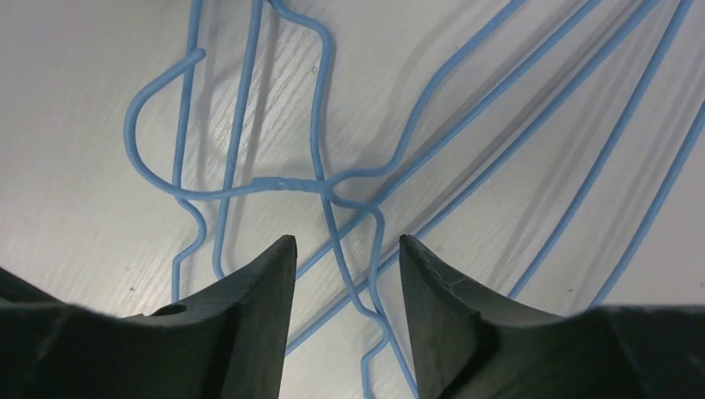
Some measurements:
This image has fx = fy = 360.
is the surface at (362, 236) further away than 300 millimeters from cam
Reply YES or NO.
NO.
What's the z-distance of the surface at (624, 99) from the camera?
About 150 millimeters.
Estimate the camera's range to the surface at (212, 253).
About 185 millimeters.
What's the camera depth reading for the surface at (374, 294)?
About 187 millimeters.
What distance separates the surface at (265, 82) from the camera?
About 157 millimeters.
